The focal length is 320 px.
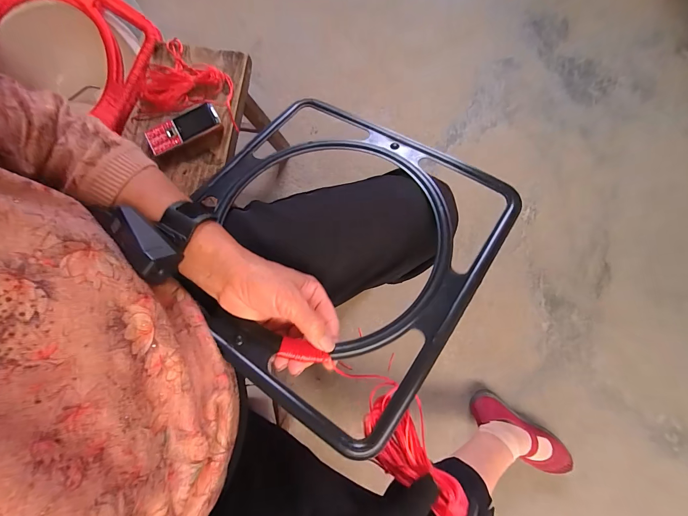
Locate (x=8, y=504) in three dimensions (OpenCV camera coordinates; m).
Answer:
(-0.153, 0.113, 0.145)

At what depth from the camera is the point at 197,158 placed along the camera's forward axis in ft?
1.849

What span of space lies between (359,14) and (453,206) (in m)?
1.379

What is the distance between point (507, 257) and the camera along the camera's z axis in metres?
0.836

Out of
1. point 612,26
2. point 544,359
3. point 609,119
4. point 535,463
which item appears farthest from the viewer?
point 612,26

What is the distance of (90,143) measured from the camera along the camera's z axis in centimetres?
29.1

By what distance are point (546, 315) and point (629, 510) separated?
1.547ft

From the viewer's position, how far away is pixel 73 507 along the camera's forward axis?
16.5 centimetres

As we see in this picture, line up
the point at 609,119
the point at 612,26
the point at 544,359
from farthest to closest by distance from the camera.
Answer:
the point at 612,26 → the point at 609,119 → the point at 544,359

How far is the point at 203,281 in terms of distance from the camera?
1.011 feet

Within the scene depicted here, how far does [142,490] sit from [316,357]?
15.1 cm

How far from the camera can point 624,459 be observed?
2.526 ft

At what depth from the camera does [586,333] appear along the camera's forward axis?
0.831 metres

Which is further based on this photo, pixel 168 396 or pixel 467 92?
pixel 467 92

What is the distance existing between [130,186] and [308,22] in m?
1.387

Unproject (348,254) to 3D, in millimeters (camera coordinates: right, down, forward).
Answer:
(6, -5, 386)

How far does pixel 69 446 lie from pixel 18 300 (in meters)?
0.086

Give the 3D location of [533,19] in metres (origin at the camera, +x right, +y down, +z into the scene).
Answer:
(0.605, -0.763, 1.019)

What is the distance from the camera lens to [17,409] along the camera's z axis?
165 mm

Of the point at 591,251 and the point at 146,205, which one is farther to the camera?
the point at 591,251

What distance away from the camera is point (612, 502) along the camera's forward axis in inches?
29.57

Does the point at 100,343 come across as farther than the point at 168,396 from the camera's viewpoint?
No

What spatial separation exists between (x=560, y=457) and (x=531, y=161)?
750 millimetres
